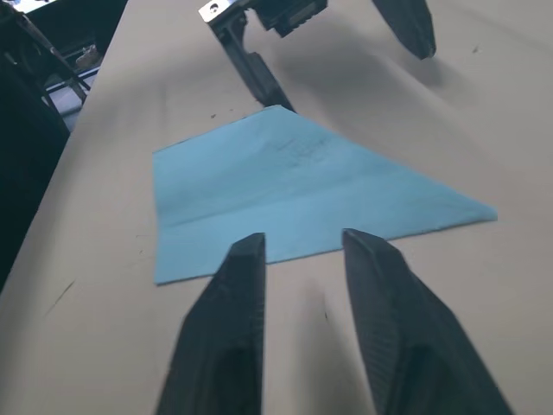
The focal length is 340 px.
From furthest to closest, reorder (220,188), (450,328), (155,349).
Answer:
(220,188) → (155,349) → (450,328)

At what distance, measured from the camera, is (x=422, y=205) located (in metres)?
0.140

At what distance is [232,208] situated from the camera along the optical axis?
0.171m

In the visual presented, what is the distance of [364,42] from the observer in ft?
0.783

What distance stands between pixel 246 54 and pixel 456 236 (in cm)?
14.4

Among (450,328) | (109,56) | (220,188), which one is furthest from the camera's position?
(109,56)

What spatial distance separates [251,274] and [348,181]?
10.0 cm

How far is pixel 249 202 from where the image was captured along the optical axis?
0.559 ft

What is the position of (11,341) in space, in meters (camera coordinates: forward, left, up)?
(0.158, 0.126, -0.064)

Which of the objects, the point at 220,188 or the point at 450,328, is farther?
the point at 220,188

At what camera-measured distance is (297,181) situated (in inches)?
6.67

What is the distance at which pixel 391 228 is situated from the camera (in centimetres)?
13.8

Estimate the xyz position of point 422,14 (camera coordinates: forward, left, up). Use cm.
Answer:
(16.7, -7.3, 9.6)

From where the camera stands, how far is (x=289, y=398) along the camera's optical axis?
0.108 metres

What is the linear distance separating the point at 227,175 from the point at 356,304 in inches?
4.60

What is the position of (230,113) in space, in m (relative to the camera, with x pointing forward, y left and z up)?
(0.227, 0.031, 0.062)

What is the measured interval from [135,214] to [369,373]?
6.09 inches

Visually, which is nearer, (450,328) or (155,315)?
(450,328)

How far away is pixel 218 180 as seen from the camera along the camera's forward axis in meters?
0.188

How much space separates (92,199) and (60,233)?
27mm

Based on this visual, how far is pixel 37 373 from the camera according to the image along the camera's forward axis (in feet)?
0.469

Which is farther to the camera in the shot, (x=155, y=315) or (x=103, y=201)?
(x=103, y=201)

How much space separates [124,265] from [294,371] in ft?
0.334
